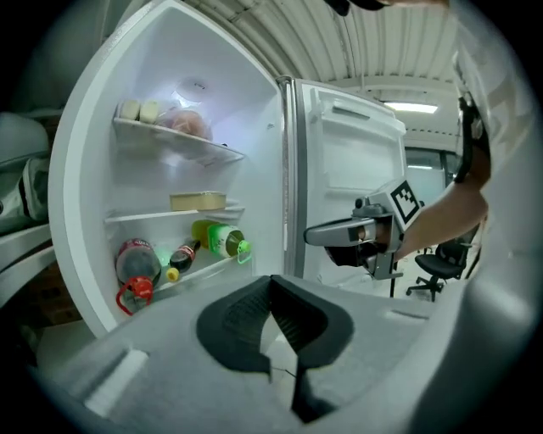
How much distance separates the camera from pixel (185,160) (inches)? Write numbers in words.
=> nineteen inches
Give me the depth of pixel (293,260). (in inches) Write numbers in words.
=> fifteen inches
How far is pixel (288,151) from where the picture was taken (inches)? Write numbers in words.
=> fifteen inches
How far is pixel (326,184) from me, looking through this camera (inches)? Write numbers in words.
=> fourteen inches
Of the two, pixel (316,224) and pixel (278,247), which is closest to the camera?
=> pixel (316,224)
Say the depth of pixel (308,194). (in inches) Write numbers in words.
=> fourteen inches
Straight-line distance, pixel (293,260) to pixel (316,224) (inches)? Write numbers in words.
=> five inches
